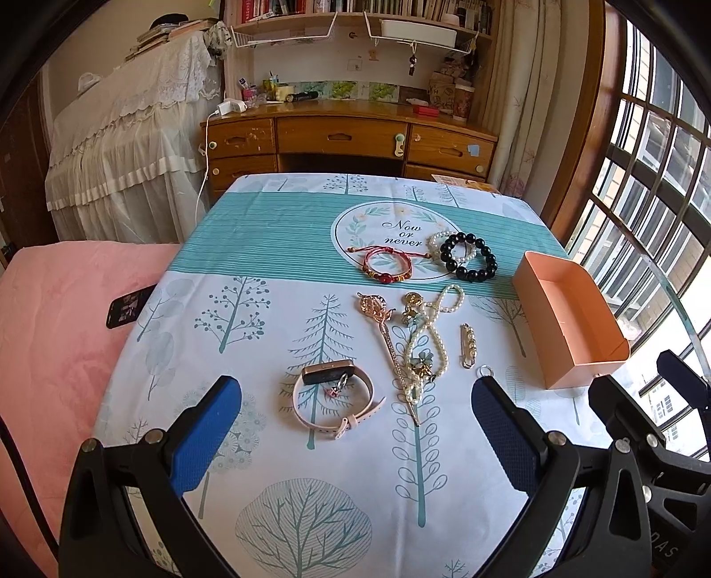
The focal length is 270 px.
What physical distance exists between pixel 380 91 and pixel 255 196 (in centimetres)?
116.8

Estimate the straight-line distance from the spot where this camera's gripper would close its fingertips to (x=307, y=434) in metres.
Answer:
0.105

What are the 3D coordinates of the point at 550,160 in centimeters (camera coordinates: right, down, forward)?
(68.7, -49.1, 67.4)

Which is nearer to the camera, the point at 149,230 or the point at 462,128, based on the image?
the point at 462,128

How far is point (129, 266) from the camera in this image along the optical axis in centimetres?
51.9

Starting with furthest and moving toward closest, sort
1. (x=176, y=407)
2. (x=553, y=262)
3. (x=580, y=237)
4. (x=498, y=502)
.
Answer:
(x=580, y=237) → (x=553, y=262) → (x=176, y=407) → (x=498, y=502)

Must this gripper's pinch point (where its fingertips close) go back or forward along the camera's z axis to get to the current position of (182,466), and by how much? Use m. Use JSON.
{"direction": "back", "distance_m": 0.073}

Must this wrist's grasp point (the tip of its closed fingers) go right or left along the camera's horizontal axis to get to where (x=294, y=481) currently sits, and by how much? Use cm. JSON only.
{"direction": "left", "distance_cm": 4.5}

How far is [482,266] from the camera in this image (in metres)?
0.349

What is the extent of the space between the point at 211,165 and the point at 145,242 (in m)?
0.620

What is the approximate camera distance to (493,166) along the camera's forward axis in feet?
2.841

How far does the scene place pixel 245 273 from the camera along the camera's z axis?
1.043 feet

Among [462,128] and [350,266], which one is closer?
[350,266]

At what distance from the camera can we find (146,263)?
1.730 ft

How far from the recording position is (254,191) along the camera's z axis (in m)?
0.472

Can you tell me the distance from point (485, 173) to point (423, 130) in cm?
30.1

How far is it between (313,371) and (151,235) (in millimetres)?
1441

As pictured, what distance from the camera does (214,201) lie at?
1.106 metres

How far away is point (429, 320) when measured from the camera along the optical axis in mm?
279

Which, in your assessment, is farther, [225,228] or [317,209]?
[317,209]

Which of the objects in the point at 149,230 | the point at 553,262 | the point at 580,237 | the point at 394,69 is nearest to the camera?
the point at 553,262

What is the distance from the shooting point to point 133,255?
548mm

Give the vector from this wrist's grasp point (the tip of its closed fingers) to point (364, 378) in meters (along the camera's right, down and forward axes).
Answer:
(0.009, 0.029, 0.093)

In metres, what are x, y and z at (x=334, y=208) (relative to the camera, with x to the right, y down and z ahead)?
(-0.031, -0.153, 0.429)

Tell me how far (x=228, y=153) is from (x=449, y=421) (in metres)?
1.174

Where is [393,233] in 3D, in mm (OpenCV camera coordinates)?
(58, -100, 387)

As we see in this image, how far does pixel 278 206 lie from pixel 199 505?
0.433 metres
